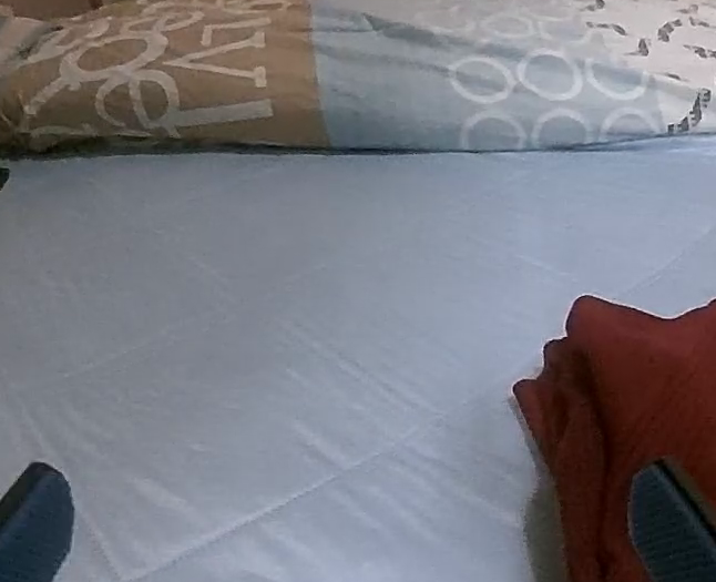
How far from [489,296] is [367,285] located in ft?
0.396

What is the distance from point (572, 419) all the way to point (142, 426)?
1.064 ft

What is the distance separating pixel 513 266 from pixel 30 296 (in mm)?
524

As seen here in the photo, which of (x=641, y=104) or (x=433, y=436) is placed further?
(x=641, y=104)

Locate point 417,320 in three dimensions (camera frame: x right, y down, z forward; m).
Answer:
(0.054, 0.027, 0.620)

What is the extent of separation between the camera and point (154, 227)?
821mm

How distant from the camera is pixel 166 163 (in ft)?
3.323

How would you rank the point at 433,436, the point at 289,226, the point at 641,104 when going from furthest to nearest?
the point at 641,104, the point at 289,226, the point at 433,436

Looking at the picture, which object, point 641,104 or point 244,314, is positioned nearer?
point 244,314

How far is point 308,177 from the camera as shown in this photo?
0.919m

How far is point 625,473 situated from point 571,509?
0.133 feet

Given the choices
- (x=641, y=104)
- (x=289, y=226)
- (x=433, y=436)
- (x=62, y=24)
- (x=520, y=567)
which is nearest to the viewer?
(x=520, y=567)

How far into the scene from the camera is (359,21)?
3.334ft

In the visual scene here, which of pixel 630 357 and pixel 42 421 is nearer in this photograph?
pixel 630 357

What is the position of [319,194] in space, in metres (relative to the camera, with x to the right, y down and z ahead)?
(-0.049, -0.123, 0.868)

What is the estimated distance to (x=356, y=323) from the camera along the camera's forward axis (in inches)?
24.49

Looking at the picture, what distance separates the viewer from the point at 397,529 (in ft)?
1.380

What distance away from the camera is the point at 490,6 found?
1.123 meters

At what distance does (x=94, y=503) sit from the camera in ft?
1.462

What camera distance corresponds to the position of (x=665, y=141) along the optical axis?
0.926 metres

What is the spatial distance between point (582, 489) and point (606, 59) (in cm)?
76.1

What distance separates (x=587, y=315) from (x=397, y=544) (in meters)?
0.209

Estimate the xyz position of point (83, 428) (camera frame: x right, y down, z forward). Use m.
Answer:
(-0.222, 0.113, 0.516)
